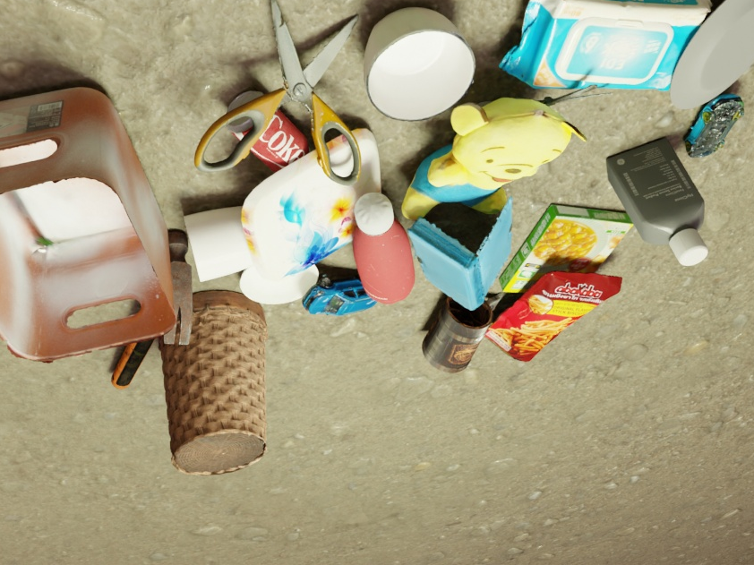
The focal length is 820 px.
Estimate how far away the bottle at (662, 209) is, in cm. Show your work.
Edge pixels: (630, 148), (696, 264)
Physical span ≈ 16.9 cm
Span in pixels = √((696 - 630)² + (264 - 148)²) = 133 px
Distance from the camera = focal length × physical span / span in pixels = 820 × 16.9 / 133 = 104.2 cm
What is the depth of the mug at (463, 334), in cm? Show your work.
Edge pixels: (489, 298), (455, 372)
Physical span ≈ 12.6 cm
Span in pixels = √((489 - 455)² + (372 - 298)²) = 81 px
Distance from the camera = focal length × physical span / span in pixels = 820 × 12.6 / 81 = 127.6 cm
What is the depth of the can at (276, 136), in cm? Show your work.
Edge pixels: (235, 97), (295, 160)
Physical span ≈ 9.5 cm
Span in pixels = √((295 - 235)² + (160 - 97)²) = 87 px
Distance from the camera = focal length × physical span / span in pixels = 820 × 9.5 / 87 = 89.5 cm
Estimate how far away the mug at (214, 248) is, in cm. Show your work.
Edge pixels: (210, 210), (225, 276)
Physical span ≈ 8.3 cm
Span in pixels = √((225 - 210)² + (276 - 210)²) = 68 px
Distance from the camera = focal length × physical span / span in pixels = 820 × 8.3 / 68 = 100.1 cm
